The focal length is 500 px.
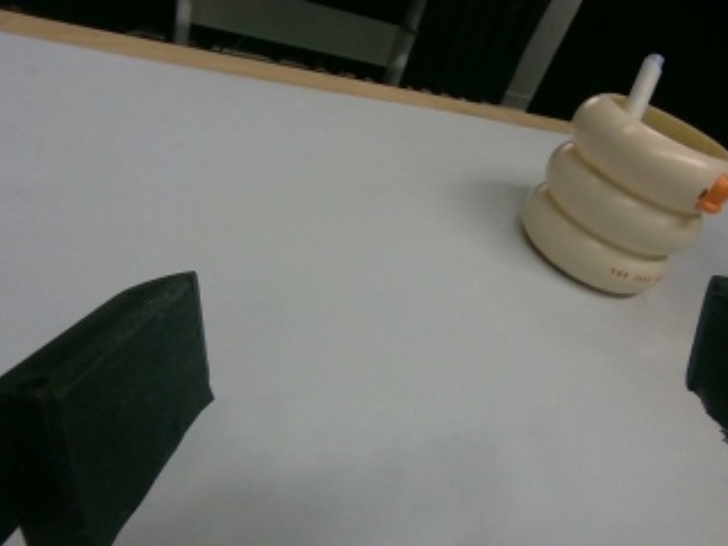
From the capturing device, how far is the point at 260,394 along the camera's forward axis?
17.8 cm

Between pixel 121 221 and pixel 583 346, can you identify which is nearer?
pixel 121 221

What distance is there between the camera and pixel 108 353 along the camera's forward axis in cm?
6.3

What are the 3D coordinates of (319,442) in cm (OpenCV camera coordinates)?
(-1.5, 5.8, 17.1)

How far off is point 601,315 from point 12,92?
35.2cm

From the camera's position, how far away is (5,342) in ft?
0.546

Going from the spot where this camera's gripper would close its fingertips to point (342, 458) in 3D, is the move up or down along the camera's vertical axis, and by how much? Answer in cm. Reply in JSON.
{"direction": "down", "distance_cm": 5.5}

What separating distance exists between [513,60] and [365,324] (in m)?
2.720

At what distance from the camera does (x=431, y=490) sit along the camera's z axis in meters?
0.168

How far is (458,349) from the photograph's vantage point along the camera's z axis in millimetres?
227

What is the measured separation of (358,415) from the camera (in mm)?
183

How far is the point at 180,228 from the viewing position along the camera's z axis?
0.233m

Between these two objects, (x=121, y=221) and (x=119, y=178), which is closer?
(x=121, y=221)

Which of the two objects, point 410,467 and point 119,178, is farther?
point 119,178

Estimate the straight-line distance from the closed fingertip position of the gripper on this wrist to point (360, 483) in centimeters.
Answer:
8.2

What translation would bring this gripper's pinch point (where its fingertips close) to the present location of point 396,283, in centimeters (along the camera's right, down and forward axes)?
(-0.1, -0.2, 13.8)

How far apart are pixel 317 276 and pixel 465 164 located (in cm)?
21.2

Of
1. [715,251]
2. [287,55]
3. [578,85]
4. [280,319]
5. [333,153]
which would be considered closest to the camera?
[280,319]

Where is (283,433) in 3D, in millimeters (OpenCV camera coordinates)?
(-27, 54, 169)

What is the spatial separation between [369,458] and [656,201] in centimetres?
21.2

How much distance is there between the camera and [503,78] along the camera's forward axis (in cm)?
261.6

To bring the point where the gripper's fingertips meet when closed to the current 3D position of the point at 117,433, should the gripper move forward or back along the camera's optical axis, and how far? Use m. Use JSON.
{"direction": "back", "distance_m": 0.048}

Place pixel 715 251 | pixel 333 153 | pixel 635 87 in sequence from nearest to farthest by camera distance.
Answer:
pixel 635 87 → pixel 333 153 → pixel 715 251

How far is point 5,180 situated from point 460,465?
223 millimetres

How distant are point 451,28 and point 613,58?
1.262 m

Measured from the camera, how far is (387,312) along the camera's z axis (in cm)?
23.1

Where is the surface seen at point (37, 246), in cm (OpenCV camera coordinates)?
(-12.6, -1.0, 20.0)
